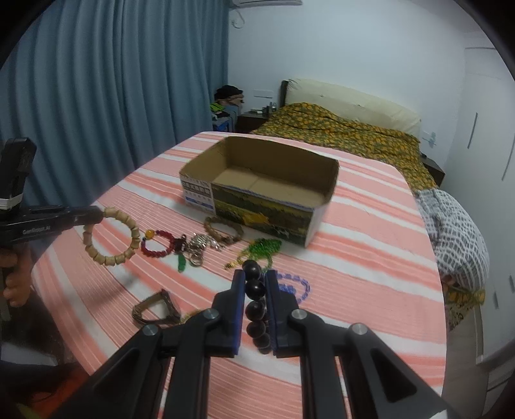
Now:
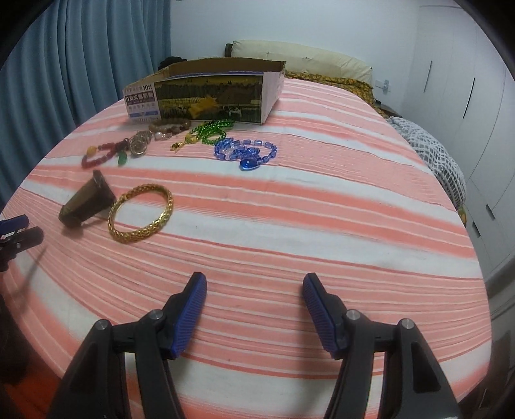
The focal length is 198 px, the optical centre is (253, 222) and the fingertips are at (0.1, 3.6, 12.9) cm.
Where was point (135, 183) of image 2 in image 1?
[195, 301]
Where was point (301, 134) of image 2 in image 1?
[335, 266]
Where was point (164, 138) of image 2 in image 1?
[219, 249]
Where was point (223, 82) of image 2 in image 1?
[277, 208]
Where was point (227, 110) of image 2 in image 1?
[276, 229]
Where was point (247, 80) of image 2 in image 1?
[298, 212]
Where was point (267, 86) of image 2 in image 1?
[315, 218]
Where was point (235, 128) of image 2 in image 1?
[281, 251]
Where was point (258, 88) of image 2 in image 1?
[306, 221]
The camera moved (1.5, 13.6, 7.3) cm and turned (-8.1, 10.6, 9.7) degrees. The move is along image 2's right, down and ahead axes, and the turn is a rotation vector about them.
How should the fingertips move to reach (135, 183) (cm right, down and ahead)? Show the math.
Same point in image 1: (195, 301)
Lens distortion: too large to triangulate
Estimated depth: about 18.7 cm
Right of the camera: about -13.1 cm
Down from the camera: about -4.3 cm
From the fingertips = (right, down, depth) - fingertips = (-13.1, -4.3, 18.7) - (0.1, 3.6, 12.9) = (-13.2, -7.9, 5.8) cm
Between the fingers? no
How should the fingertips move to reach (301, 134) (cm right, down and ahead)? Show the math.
Same point in image 1: (335, 266)
Lens distortion: too large to triangulate
Estimated depth: about 26.2 cm
Right of the camera: about 7.0 cm
Down from the camera: about -12.8 cm
From the fingertips = (right, down, depth) - fingertips = (7.0, -12.8, 26.2) - (0.1, 3.6, 12.9) = (6.9, -16.4, 13.3) cm
Between the fingers? no
